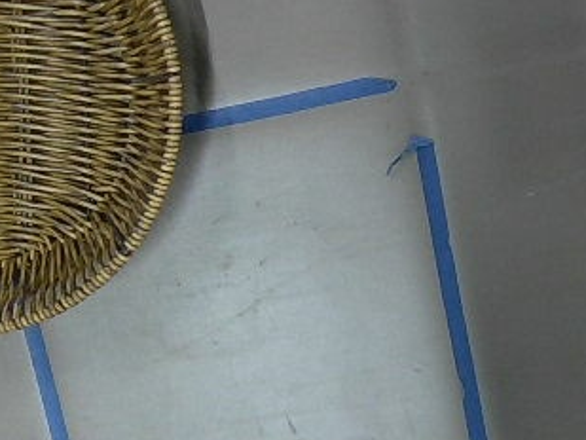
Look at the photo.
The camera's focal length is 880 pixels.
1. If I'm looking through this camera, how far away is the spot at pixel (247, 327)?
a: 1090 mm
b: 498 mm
b
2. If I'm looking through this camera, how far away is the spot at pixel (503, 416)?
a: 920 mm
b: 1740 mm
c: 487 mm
c
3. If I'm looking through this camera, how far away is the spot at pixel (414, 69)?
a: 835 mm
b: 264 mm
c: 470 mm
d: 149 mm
c
